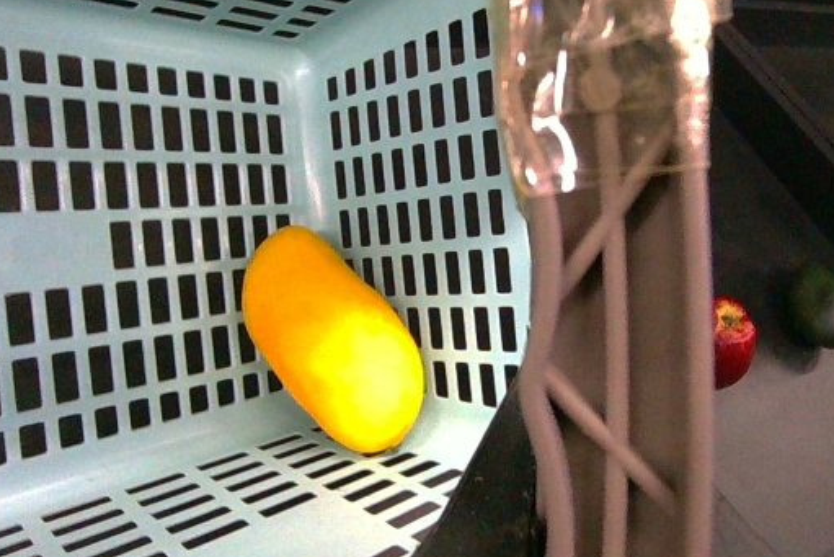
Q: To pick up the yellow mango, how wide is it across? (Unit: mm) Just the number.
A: 57
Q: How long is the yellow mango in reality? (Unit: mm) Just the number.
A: 105
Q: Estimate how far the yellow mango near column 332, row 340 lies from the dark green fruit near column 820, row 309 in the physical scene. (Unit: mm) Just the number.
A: 584
